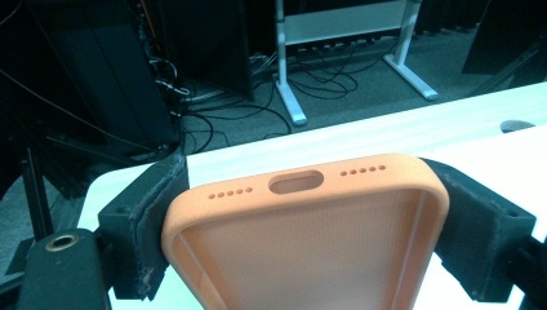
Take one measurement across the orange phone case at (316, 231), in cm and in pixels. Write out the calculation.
Real span ≈ 7.0 cm
Edges: (163, 231), (439, 231)
Apparent span = 439 - 163 = 276 px
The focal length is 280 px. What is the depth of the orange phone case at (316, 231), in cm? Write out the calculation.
Distance from the camera = focal length * real span / apparent span = 280 * 7.0 / 276 = 7.1 cm
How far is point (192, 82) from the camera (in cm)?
163.5
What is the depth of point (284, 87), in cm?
159.1
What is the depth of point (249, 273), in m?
0.084
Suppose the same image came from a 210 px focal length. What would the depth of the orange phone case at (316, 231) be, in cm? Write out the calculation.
Distance from the camera = focal length * real span / apparent span = 210 * 7.0 / 276 = 5.3 cm
